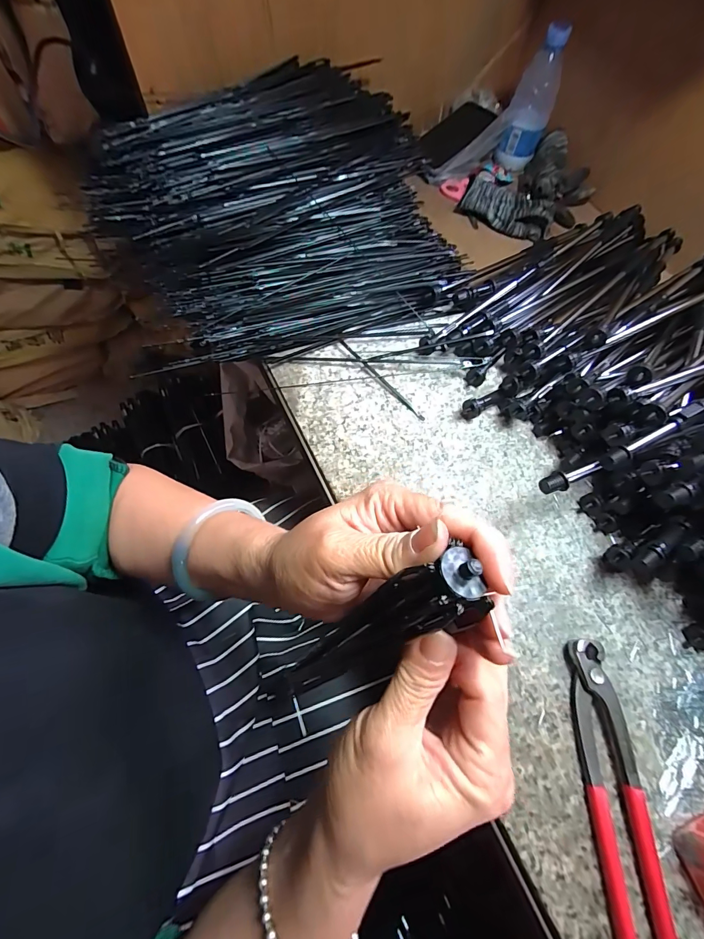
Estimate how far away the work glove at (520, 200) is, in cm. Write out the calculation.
Edge pixels: (456, 210), (568, 146)
Actual size ≈ 19.3 cm
Apparent size = √((568 - 456)² + (210 - 146)²) = 129 px
Focal length ≈ 380 px
Depth = focal length × actual size / apparent size = 380 × 19.3 / 129 = 56.9 cm
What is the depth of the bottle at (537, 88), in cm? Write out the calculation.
Edge pixels: (568, 24), (505, 169)
Actual size ≈ 23.3 cm
Apparent size = √((568 - 505)² + (169 - 24)²) = 158 px
Depth = focal length × actual size / apparent size = 380 × 23.3 / 158 = 56.0 cm
